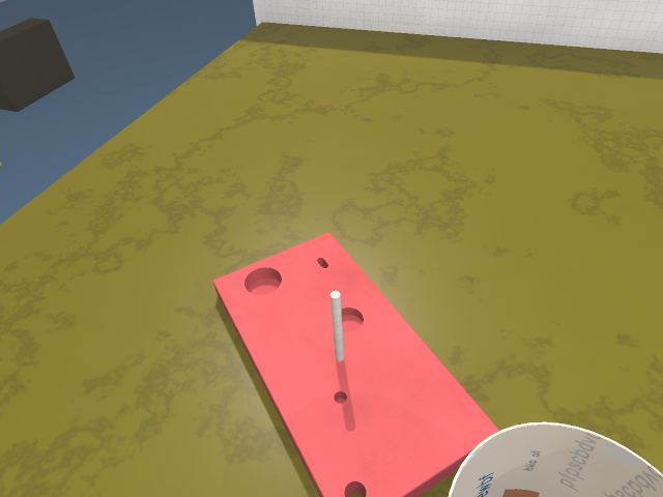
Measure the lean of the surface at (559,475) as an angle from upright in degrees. Approx. 6°.
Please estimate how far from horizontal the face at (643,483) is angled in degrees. Approx. 86°.
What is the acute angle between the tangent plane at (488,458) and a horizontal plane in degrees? Approx. 85°.
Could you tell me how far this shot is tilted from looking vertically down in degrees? Approx. 46°.
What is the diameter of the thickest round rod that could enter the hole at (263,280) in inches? Approx. 1 inch.
